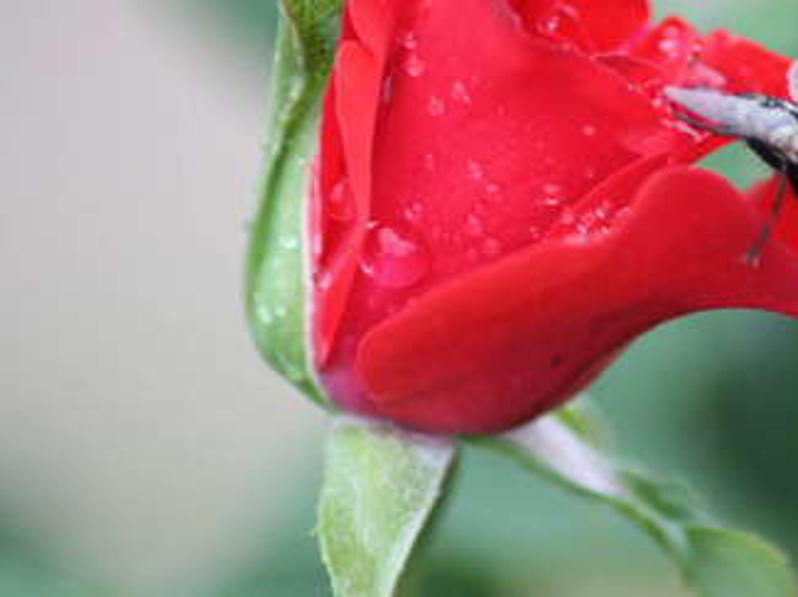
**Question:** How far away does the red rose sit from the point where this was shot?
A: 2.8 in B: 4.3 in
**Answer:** B

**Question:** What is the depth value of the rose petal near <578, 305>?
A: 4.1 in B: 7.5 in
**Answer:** A

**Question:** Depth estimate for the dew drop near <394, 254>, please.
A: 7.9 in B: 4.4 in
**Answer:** B

